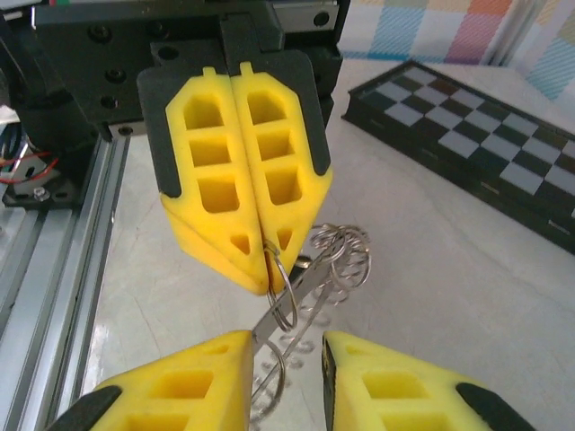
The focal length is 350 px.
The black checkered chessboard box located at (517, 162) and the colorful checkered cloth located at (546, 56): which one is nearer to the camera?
black checkered chessboard box
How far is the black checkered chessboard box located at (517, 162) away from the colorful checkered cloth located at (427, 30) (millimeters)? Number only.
415
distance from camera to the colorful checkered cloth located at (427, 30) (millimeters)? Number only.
700
